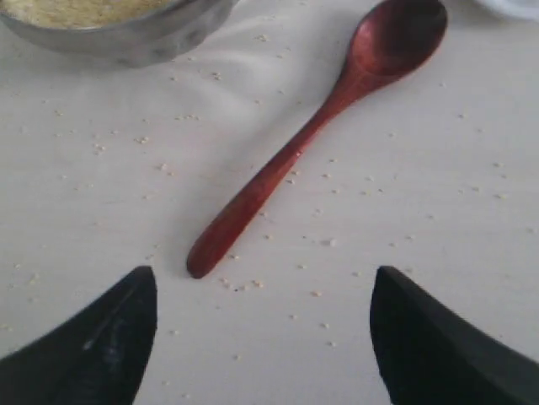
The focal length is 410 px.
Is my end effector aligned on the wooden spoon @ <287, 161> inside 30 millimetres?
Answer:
yes
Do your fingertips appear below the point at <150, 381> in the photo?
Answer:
no
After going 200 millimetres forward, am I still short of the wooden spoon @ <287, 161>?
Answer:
no
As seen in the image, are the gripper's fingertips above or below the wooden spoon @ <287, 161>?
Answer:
below
